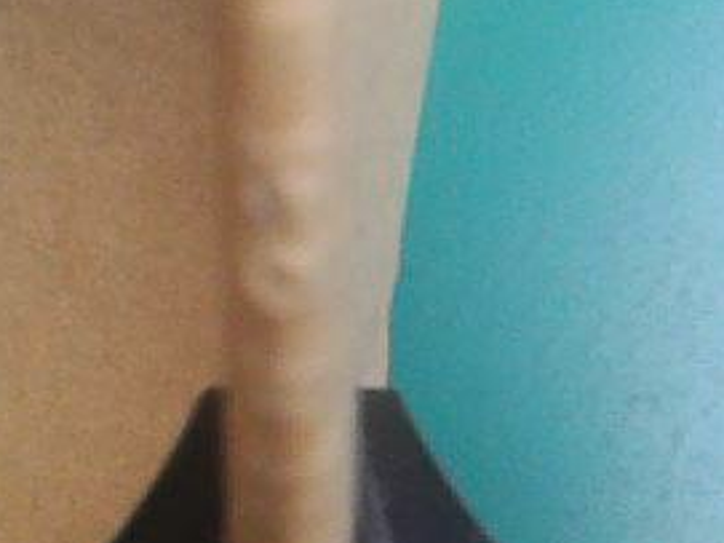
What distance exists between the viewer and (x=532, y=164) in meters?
0.332

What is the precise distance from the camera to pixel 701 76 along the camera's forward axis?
0.329 m

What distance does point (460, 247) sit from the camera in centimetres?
33.0

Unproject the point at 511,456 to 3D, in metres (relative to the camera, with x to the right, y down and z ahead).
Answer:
(0.034, 0.042, 0.314)

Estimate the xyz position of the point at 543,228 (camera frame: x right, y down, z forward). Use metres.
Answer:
(0.044, -0.011, 0.328)

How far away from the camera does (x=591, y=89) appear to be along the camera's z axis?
33.4cm

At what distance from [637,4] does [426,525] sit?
265 millimetres

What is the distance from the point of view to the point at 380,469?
0.104 meters

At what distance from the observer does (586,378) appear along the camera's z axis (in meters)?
0.316

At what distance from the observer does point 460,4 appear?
0.348m

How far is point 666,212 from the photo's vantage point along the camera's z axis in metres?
0.323

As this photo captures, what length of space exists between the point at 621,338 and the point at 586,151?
4.7cm

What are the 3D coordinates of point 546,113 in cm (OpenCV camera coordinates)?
(4.7, -4.0, 33.5)

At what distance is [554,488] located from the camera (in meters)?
0.311

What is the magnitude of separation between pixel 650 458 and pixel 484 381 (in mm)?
41
